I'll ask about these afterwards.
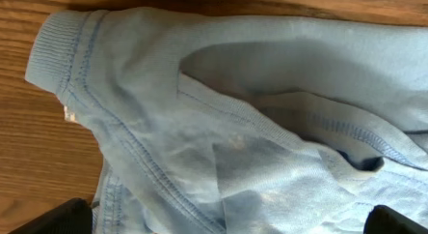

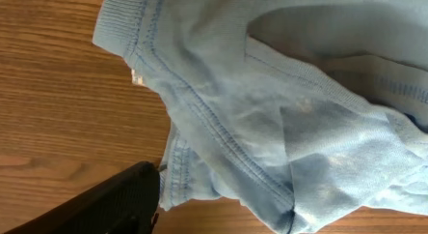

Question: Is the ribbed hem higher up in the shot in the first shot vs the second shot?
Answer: no

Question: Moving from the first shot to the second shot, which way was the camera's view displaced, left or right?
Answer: left

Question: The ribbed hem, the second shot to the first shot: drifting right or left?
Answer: left

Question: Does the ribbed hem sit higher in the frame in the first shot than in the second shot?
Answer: no

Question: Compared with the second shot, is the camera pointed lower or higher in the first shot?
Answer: higher

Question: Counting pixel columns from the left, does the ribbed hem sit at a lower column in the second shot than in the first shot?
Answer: no

